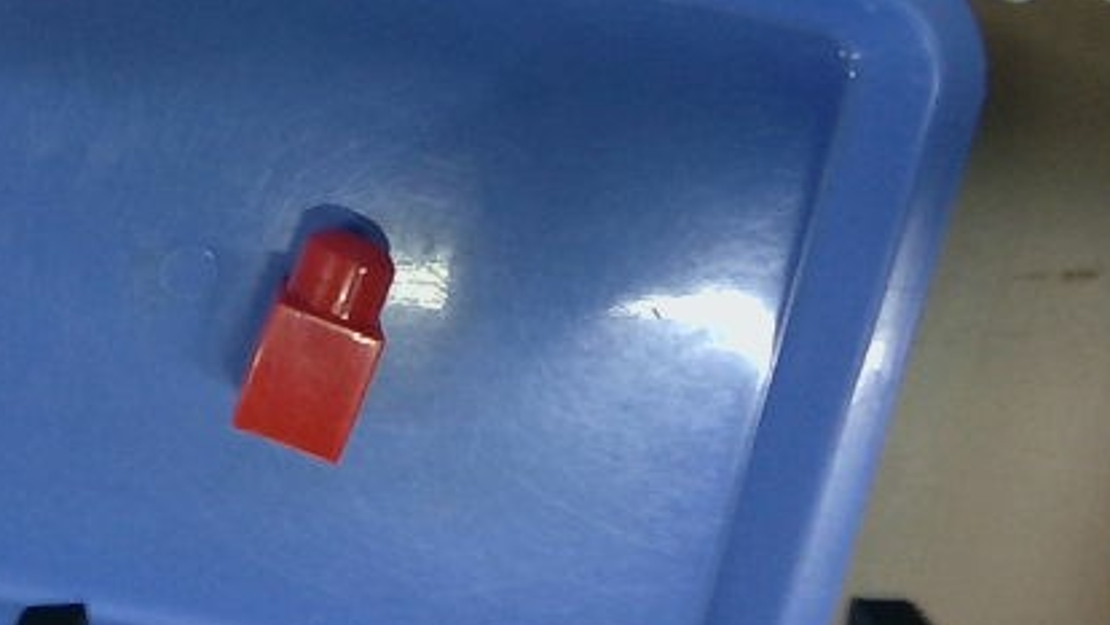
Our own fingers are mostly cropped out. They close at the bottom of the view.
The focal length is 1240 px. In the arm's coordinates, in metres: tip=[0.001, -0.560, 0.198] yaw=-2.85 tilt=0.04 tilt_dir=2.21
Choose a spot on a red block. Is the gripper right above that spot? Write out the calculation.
Red block: at (320, 350)
Going straight down, the gripper lands at: (409, 270)
Offset right in the picture ≈ -0.025 m
Offset up in the picture ≈ -0.014 m
Picture right, in the arm's axes = (cos(yaw), sin(yaw)) = (cos(-2.85), sin(-2.85)) = (-0.958, -0.287)
Picture up, in the arm's axes = (-sin(yaw), cos(yaw)) = (0.287, -0.958)
Move = offset right × picture right + offset up × picture up = -0.025 × (-0.958, -0.287) + (-0.014) × (0.287, -0.958) = (0.020, 0.021) m
Target = tip + move = (0.001, -0.560) + (0.020, 0.021) = (0.021, -0.539) m
Distance to move = √(0.020² + 0.021²) = 0.029 m
Lined up (within 0.02 m)? 0.029 ≥ 0.02, so no
